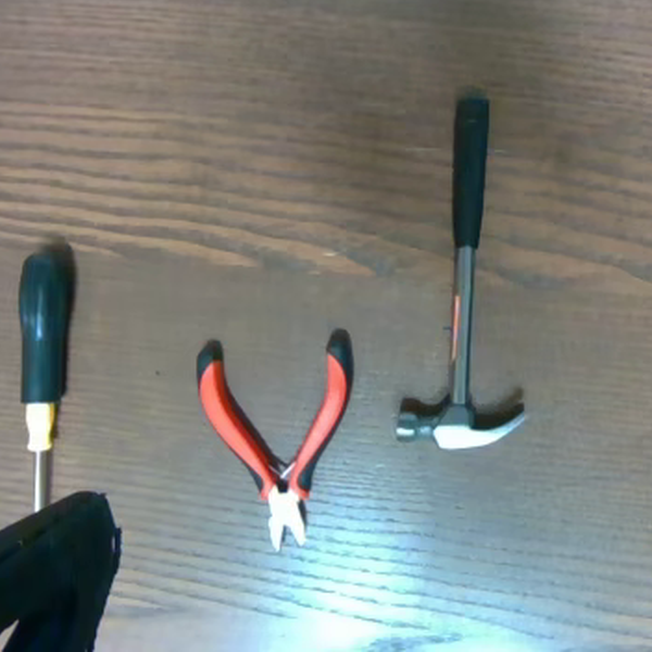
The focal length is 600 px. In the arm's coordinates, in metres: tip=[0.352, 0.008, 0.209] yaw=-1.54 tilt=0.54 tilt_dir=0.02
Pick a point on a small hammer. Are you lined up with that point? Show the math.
Small hammer: at (445, 423)
Going straight down, the gripper lands at: (404, 420)
Error right in the picture ≈ 0.020 m
Error up in the picture ≈ -0.001 m
Picture right, in the arm's axes = (cos(yaw), sin(yaw)) = (cos(-1.54), sin(-1.54)) = (0.031, -1.000)
Picture up, in the arm's axes = (-sin(yaw), cos(yaw)) = (1.000, 0.031)
Move = error right * picture right + error up * picture up = 0.020 * (0.031, -1.000) + (-0.001) * (1.000, 0.031) = (0.000, -0.020) m
New position = tip + move = (0.352, 0.008) + (0.000, -0.020) = (0.352, -0.012) m
Distance to move = sqrt(0.000^2 + (-0.020)^2) = 0.02000 m
Lined up (within 0.02 m)? 0.02000 >= 0.02, so no
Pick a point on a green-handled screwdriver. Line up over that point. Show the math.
Green-handled screwdriver: at (45, 282)
Going straight down, the gripper lands at: (404, 420)
Error right in the picture ≈ -0.182 m
Error up in the picture ≈ 0.068 m
Picture right, in the arm's axes = (cos(yaw), sin(yaw)) = (cos(-1.54), sin(-1.54)) = (0.031, -1.000)
Picture up, in the arm's axes = (-sin(yaw), cos(yaw)) = (1.000, 0.031)
Move = error right * picture right + error up * picture up = -0.182 * (0.031, -1.000) + 0.068 * (1.000, 0.031) = (0.062, 0.184) m
New position = tip + move = (0.352, 0.008) + (0.062, 0.184) = (0.414, 0.192) m
Distance to move = sqrt(0.062^2 + 0.184^2) = 0.194 m
Lined up to begin with (within 0.02 m)? 0.194 >= 0.02, so no
